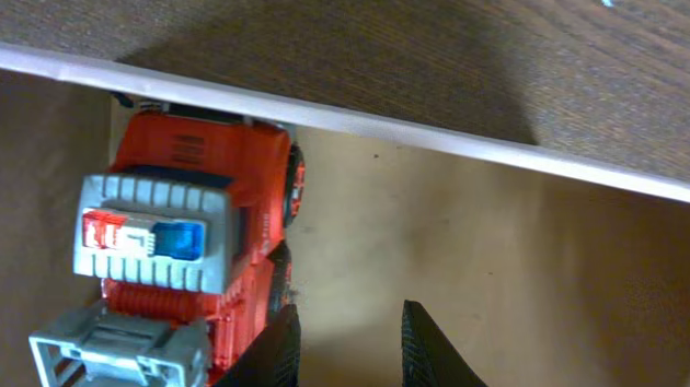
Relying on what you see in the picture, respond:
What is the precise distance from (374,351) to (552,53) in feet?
0.522

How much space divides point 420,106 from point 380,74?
2.1 cm

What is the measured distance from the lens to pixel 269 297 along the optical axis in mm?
134

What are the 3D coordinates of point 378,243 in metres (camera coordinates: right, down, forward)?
(0.015, 0.023, 0.166)

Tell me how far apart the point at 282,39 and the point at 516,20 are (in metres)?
0.094

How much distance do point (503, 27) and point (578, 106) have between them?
0.155ft

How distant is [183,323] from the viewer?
0.099 meters

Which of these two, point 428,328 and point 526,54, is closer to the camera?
point 428,328

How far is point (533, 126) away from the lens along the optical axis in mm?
153

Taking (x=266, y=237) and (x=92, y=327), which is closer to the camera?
(x=92, y=327)

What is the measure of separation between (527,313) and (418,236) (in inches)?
2.80

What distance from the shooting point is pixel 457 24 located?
0.466ft

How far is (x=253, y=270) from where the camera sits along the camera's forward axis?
0.388 feet

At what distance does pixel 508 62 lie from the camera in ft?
0.479

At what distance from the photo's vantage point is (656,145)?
15.6 centimetres

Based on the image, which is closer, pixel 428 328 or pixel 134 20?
pixel 428 328

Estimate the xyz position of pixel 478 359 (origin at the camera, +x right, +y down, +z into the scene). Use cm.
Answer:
(6.8, 8.5, 18.3)

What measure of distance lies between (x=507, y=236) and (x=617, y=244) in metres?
0.058

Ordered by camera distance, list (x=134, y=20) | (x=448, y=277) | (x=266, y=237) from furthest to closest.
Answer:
(x=448, y=277), (x=134, y=20), (x=266, y=237)

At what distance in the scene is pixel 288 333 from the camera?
7.7 cm

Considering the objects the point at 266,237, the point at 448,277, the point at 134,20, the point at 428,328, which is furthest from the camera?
the point at 448,277

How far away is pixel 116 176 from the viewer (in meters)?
0.091

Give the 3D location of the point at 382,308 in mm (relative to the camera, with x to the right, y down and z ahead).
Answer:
(18, 57, 175)
